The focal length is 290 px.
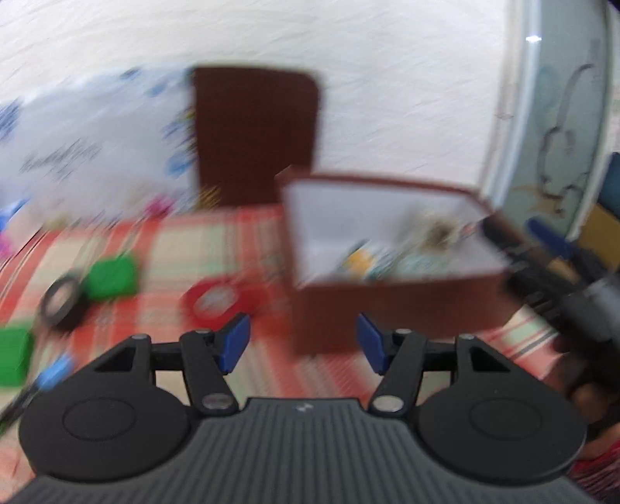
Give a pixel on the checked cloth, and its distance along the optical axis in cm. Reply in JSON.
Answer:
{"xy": [166, 248], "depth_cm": 36.2}

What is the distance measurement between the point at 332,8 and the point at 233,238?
16.06 inches

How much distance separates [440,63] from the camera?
445 millimetres

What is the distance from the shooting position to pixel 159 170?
0.40 m

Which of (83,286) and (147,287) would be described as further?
(147,287)

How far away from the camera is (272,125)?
1.385 feet

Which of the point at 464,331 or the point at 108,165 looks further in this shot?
the point at 108,165

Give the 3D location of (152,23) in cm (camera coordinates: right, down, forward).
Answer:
(-22.4, -34.0, 28.8)

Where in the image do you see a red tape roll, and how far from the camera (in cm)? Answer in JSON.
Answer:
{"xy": [216, 302], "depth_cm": 27.9}

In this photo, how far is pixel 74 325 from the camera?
22.0 centimetres

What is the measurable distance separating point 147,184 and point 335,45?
38.4 centimetres

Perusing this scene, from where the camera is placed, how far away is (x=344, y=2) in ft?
1.13

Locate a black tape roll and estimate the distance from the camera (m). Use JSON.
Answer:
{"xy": [61, 304], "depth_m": 0.222}

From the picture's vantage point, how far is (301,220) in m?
0.36

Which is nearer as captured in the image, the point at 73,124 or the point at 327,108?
the point at 73,124

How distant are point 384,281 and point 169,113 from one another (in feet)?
1.24

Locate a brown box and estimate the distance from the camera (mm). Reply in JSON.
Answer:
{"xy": [391, 302], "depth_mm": 209}

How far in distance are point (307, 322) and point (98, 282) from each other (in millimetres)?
244

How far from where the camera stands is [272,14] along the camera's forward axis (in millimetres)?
336

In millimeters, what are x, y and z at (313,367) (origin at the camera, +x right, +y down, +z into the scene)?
(10, 106, 245)

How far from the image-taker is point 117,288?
26.8 cm

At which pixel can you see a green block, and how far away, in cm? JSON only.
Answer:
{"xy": [112, 277], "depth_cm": 27.9}
